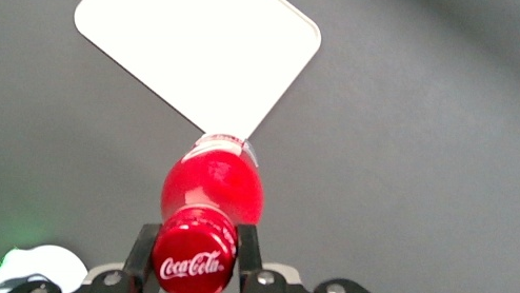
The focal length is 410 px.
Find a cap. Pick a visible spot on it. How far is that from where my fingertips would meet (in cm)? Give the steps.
Where the fingertips would meet: at (194, 246), depth ~ 15.5 cm
Cap: at (195, 248), depth ~ 13.0 cm
Forward = object depth - fingertip depth = 13.0 - 15.5 = -2.5 cm
Right of the fingertips ~ 0.2 cm
Down from the fingertips ~ -0.8 cm
Distance = sqrt(forward**2 + right**2 + down**2) = sqrt((-2.5)**2 + 0.2**2 + (-0.8)**2) = 2.6 cm
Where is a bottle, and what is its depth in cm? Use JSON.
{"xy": [213, 193], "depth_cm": 17.1}
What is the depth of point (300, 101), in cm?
69.8
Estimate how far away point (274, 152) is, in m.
0.701
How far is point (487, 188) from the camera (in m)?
0.692
